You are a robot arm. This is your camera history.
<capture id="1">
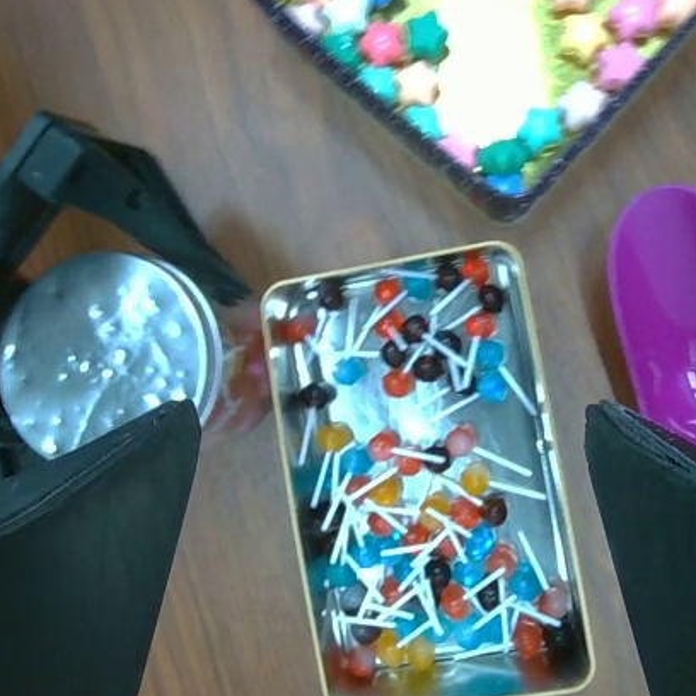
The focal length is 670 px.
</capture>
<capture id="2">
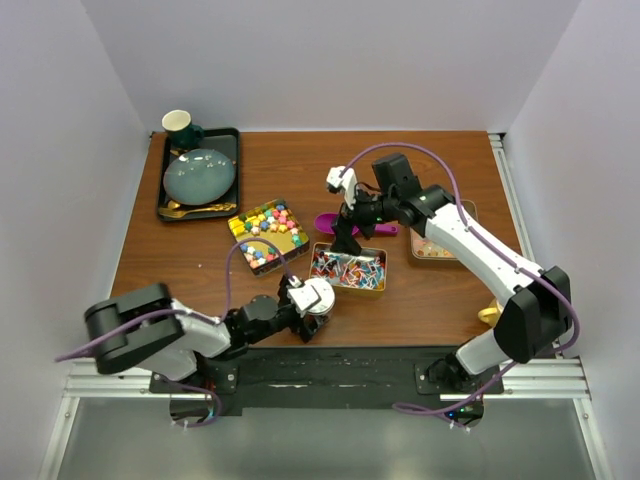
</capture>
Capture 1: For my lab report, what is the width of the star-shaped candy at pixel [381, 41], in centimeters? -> 2.2 centimeters.
